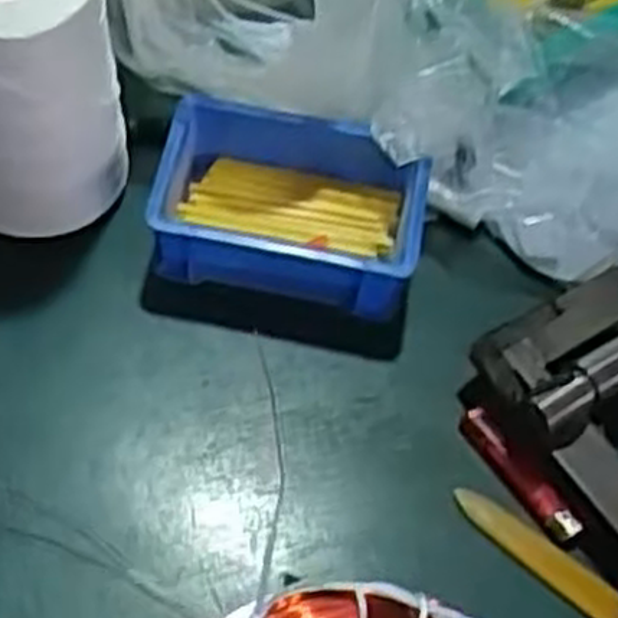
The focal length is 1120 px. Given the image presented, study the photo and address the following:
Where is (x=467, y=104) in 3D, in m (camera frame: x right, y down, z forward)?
(0.086, -0.112, 0.636)

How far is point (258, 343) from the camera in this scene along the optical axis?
609 mm

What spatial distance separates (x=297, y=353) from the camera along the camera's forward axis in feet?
2.010

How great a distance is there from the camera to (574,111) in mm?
669

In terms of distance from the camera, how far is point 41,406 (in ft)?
1.938

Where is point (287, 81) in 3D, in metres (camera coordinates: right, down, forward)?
(-0.013, -0.124, 0.621)

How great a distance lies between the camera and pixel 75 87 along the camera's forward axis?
53.8 cm

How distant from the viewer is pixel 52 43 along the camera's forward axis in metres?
0.516

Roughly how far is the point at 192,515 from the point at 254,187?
0.194 metres

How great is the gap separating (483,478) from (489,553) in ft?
0.128

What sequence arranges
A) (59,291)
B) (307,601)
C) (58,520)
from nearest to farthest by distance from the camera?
1. (307,601)
2. (58,520)
3. (59,291)

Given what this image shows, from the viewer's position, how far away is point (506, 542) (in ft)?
1.890

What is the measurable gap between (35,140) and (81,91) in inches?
1.46

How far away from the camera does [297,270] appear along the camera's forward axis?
0.606m

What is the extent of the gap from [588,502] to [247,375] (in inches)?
7.19

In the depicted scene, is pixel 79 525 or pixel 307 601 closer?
pixel 307 601

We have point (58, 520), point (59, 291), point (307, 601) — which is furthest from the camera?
point (59, 291)

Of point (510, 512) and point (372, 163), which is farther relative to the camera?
point (372, 163)

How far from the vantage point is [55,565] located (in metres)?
0.546

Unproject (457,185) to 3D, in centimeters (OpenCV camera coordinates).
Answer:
(8.3, -7.0, 65.4)

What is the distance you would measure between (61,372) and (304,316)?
5.50 inches

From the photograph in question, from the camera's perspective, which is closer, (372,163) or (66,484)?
(66,484)

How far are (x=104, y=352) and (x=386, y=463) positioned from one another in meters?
0.164
